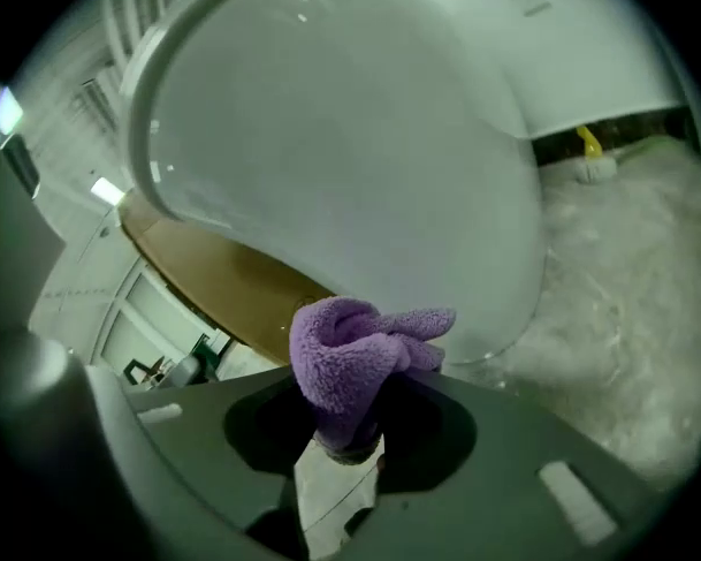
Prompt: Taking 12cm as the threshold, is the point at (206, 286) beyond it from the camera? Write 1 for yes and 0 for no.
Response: 1

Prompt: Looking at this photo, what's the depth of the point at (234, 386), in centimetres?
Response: I'd estimate 5.3cm.

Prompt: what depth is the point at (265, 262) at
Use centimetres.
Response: That's 33.6cm.

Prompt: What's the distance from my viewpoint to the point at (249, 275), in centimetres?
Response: Roughly 32.3cm.

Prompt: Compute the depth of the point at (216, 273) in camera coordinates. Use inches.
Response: Roughly 11.6in from the viewpoint.

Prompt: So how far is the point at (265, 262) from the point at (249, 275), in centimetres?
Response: About 4.3cm apart.

